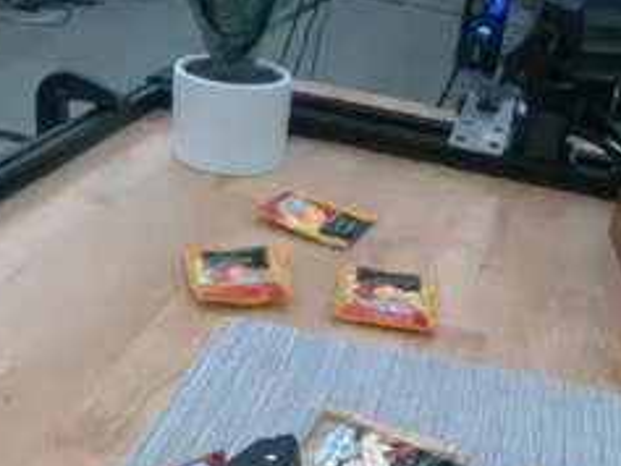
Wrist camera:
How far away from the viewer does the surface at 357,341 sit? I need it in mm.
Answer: 485
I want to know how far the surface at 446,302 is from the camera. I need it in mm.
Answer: 539
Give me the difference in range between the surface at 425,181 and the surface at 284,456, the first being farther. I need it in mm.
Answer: 630
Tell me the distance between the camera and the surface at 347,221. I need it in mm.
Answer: 634
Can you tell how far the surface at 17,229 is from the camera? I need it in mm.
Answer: 570
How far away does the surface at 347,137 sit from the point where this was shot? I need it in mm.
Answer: 790
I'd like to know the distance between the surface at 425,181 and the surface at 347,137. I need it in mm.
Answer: 101
